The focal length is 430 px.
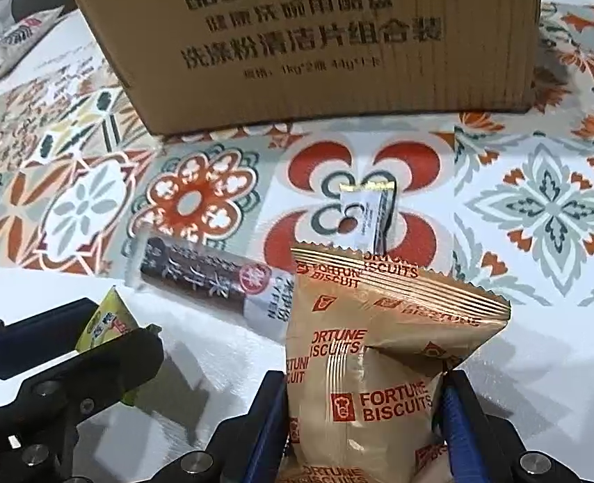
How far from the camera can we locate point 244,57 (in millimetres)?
209

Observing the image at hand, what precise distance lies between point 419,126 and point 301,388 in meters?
0.17

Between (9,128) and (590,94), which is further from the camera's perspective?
(9,128)

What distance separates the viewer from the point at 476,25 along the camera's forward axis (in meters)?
0.17

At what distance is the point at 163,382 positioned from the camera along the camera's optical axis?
0.563ft

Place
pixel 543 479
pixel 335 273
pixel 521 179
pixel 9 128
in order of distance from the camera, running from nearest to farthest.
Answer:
pixel 543 479
pixel 335 273
pixel 521 179
pixel 9 128

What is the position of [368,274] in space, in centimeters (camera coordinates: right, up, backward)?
(1.9, -0.9, -11.1)

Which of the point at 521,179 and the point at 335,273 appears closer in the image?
the point at 335,273

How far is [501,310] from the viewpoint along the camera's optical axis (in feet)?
0.31

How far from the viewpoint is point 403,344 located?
0.09m

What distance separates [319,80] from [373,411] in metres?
0.17

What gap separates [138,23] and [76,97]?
24.2 centimetres

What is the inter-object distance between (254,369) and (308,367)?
6.8 cm

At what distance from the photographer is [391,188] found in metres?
0.19

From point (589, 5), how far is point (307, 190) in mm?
305

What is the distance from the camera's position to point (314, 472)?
9.8 cm

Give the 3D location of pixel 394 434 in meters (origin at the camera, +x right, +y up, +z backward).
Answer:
(0.022, -0.045, -0.091)

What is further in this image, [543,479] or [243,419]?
[243,419]

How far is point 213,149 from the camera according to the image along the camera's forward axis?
0.25m

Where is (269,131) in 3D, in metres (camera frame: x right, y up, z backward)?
(-0.017, 0.065, -0.248)

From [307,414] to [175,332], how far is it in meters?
0.10

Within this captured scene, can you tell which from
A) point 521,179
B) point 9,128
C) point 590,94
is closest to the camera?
point 521,179

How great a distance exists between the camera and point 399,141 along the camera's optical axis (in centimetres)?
21.4
